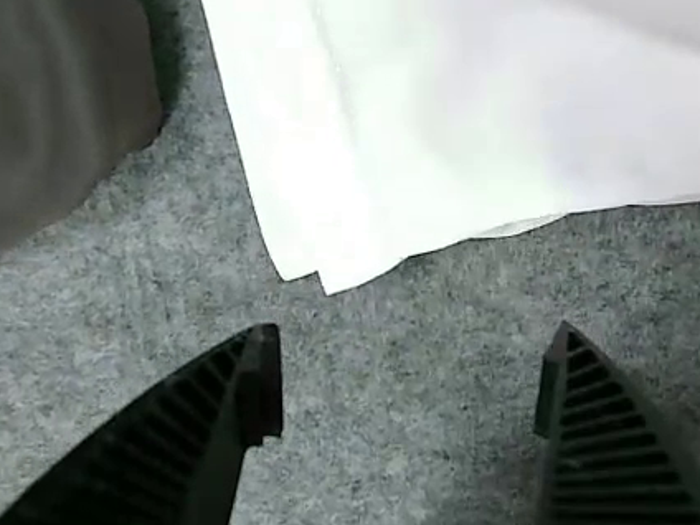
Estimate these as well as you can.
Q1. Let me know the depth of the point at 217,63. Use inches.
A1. about 7 in

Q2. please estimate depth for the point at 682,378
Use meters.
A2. about 0.21 m

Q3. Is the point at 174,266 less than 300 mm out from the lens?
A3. yes

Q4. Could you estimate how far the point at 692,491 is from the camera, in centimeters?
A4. about 9 cm

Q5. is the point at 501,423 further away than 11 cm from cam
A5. yes

